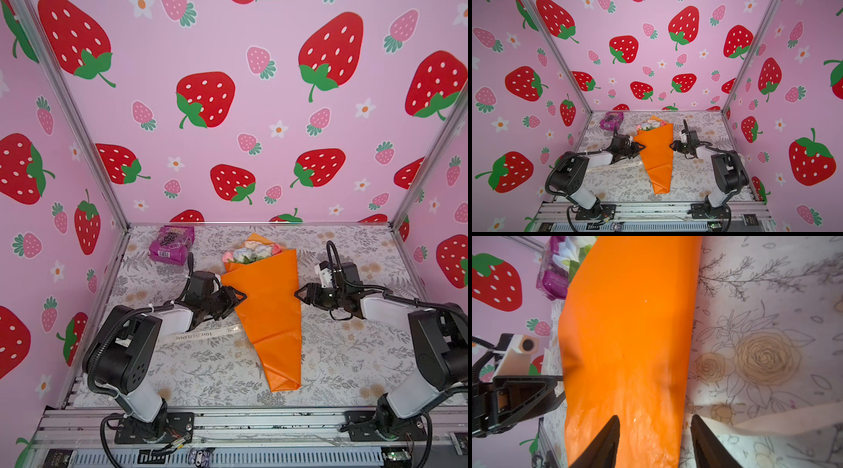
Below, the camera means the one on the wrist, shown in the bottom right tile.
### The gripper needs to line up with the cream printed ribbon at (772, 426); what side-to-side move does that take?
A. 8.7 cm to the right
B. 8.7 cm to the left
A. 8.7 cm to the right

